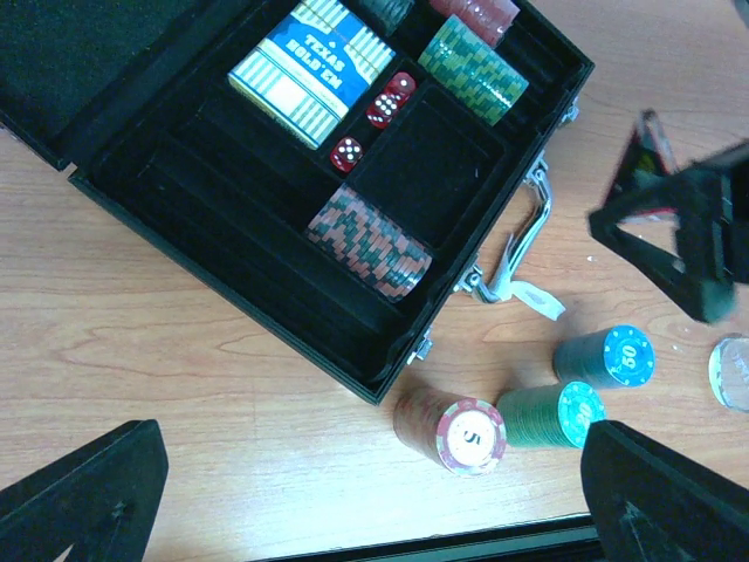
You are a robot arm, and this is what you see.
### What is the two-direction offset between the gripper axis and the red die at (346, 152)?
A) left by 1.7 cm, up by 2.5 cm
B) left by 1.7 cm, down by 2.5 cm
A)

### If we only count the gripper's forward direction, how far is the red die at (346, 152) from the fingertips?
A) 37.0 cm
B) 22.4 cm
B)

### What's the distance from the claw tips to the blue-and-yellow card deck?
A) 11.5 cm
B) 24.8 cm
B)

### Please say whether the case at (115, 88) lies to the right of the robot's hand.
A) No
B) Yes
A)

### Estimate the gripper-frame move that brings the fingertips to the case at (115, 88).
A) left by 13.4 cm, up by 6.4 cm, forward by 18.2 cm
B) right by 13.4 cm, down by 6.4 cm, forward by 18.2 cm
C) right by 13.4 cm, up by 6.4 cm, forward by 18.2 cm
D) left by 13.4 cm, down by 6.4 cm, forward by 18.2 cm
A)

